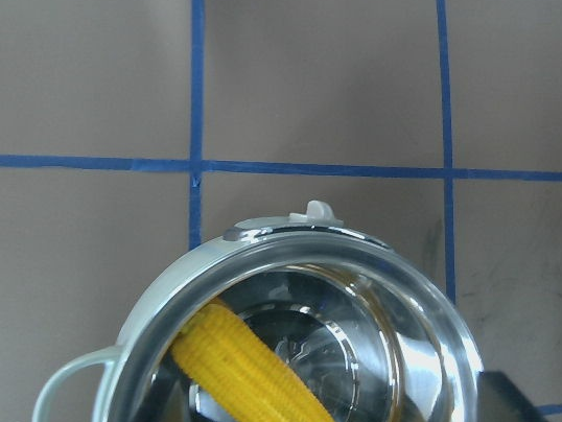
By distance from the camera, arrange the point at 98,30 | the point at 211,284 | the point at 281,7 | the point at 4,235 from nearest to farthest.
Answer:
the point at 211,284
the point at 4,235
the point at 98,30
the point at 281,7

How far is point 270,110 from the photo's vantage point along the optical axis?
42.6 cm

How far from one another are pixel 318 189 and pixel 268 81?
0.105 meters

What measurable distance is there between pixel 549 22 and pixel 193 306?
480mm

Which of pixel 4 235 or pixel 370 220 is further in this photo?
pixel 370 220

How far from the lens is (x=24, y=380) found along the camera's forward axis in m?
0.367

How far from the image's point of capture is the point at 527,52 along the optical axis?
49.7 centimetres

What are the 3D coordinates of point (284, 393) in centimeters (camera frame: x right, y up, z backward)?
(0.2, -12.0, -31.8)

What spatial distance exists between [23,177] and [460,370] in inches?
13.71

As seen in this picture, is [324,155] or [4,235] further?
[324,155]

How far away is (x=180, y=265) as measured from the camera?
31.7 centimetres

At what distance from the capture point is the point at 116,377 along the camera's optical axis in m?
0.255

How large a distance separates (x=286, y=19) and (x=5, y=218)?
28.6 centimetres

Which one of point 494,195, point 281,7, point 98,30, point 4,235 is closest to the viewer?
point 4,235

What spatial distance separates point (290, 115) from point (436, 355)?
0.759 feet

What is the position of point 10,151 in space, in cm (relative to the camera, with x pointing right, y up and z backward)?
(-20.7, 4.5, -37.3)

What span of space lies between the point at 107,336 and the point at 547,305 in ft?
1.385

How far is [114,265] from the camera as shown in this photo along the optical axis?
15.25 inches

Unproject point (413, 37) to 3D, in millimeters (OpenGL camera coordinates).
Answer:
(128, 168, -465)

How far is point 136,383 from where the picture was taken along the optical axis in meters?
0.262

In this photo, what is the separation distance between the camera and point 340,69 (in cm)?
44.4

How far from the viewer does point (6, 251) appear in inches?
14.53

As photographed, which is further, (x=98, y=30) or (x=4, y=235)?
(x=98, y=30)
